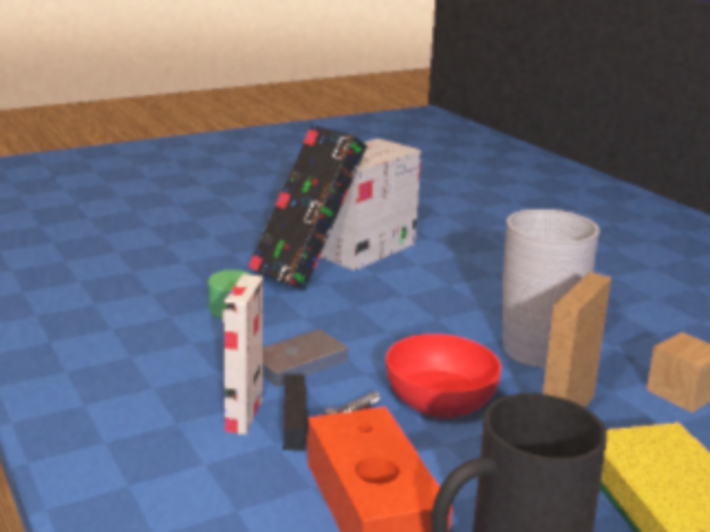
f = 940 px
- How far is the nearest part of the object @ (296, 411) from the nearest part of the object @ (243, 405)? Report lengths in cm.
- 1.7 centimeters.
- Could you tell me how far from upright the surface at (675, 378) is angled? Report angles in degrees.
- 0 degrees.
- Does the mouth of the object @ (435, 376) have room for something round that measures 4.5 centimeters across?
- Yes.
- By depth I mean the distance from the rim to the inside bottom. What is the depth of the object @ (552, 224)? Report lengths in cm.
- 11.4 centimeters.
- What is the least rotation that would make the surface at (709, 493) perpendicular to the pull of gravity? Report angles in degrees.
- 0 degrees.
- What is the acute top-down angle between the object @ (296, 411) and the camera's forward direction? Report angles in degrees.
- 4 degrees.
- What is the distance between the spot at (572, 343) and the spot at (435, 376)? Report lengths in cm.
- 13.0 centimeters.
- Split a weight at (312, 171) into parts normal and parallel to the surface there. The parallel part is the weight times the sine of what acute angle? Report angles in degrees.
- 56 degrees.
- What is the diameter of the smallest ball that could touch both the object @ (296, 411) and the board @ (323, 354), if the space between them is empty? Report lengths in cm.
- 1.2 centimeters.
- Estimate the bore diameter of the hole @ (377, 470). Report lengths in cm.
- 2.8 centimeters.
